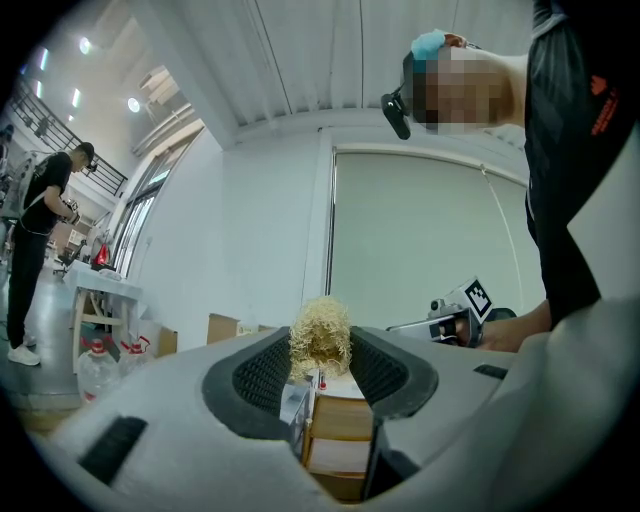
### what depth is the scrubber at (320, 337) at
9.9 centimeters

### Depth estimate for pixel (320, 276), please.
81.2 centimeters

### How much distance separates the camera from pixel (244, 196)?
113.4 centimeters

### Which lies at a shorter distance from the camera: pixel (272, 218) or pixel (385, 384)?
pixel (385, 384)

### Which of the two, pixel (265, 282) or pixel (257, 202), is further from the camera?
pixel (257, 202)

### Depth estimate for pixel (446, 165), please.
120.4 centimeters

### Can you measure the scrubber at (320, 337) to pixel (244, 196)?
132.7 centimeters

